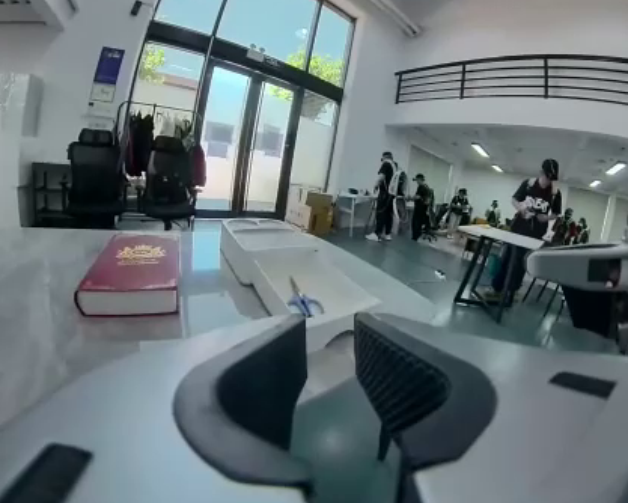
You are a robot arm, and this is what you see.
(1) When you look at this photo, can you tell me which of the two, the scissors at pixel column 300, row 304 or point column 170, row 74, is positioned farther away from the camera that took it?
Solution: Point column 170, row 74
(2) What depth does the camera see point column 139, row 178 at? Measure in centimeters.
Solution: 213.1 centimeters
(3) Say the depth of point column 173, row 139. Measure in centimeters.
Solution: 211.2 centimeters
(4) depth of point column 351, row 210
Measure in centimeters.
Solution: 388.7 centimeters
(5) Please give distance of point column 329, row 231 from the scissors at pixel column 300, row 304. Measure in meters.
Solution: 3.368 meters
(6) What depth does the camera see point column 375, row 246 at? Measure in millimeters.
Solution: 3522 millimeters
